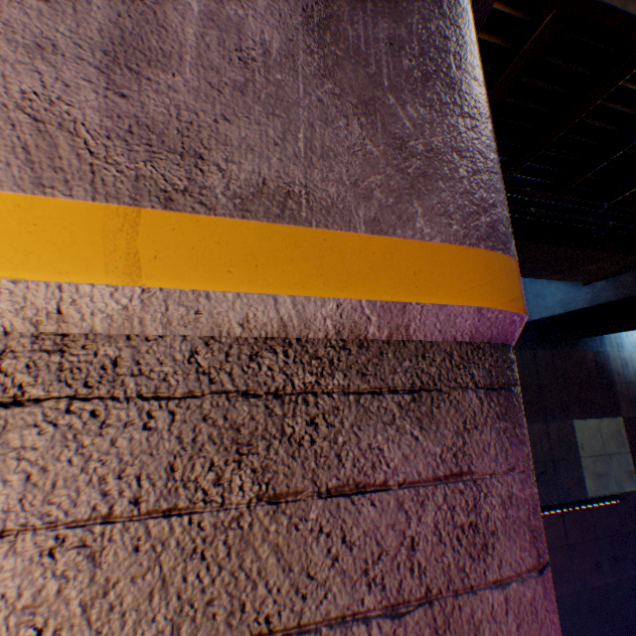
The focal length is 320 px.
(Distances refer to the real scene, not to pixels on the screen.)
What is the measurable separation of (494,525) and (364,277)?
1.22 m

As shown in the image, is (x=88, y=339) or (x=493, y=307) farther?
(x=493, y=307)

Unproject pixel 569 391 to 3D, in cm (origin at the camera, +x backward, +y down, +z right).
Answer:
(-1398, 321, 1107)

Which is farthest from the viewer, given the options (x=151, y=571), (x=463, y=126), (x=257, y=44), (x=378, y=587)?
(x=463, y=126)

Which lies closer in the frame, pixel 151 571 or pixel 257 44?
pixel 151 571

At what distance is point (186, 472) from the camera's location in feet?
3.66

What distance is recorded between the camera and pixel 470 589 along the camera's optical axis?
1291 mm

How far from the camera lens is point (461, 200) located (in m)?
1.69

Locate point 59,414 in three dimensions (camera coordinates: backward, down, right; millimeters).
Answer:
(-1054, 321, -858)

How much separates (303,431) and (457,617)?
0.95m

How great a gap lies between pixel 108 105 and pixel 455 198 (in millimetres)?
1635

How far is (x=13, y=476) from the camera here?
0.99 metres

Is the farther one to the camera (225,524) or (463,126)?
(463,126)

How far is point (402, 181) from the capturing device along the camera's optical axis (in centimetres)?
161

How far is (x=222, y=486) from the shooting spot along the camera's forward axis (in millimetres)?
1135

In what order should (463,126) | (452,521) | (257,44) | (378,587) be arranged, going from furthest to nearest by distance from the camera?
(463,126) → (257,44) → (452,521) → (378,587)

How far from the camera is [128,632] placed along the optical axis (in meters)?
0.98

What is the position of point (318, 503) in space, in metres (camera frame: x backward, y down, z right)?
(-1.21, 0.70, 0.00)

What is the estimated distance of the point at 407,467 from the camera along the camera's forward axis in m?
1.34

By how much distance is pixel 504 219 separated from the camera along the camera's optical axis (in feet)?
6.01

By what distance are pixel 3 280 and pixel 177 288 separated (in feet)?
1.74

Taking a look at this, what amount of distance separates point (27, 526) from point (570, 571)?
17609 millimetres

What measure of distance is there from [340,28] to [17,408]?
2279mm
